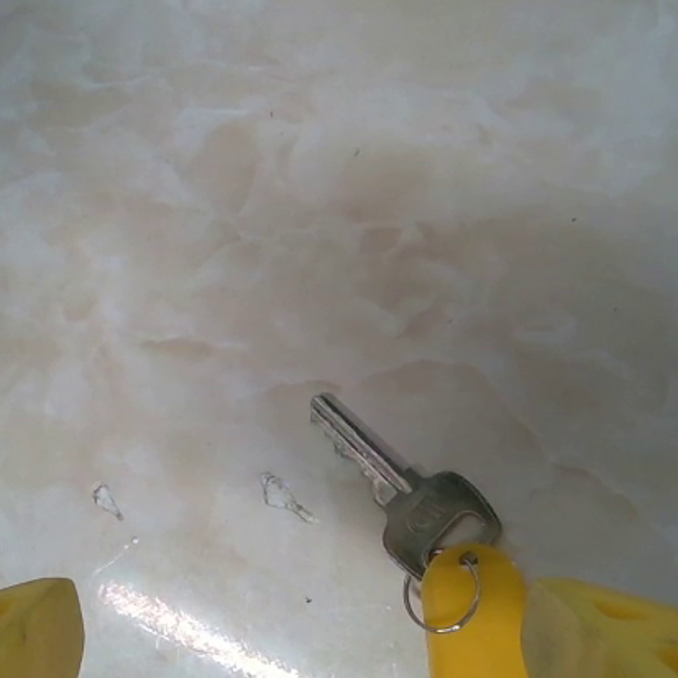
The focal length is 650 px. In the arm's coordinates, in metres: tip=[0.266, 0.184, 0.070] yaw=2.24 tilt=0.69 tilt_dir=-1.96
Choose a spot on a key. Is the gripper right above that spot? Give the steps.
Key: pixel (435, 516)
Going straight down, the gripper lands at: (395, 553)
Error right in the image ≈ 0.009 m
Error up in the image ≈ 0.008 m
Image right, in the arm's axes = (cos(yaw), sin(yaw)) = (cos(2.24), sin(2.24)) = (-0.620, 0.784)
Image up, in the arm's axes = (-sin(yaw), cos(yaw)) = (-0.784, -0.620)
Move = error right · image right + error up · image up = 0.009 · (-0.620, 0.784) + 0.008 · (-0.784, -0.620) = (-0.012, 0.002) m
Target = tip + move = (0.266, 0.184) + (-0.012, 0.002) = (0.254, 0.186) m
Distance to move = √((-0.012)² + 0.002²) = 0.012 m
Lined up (within 0.02 m)? 0.012 < 0.02, so yes
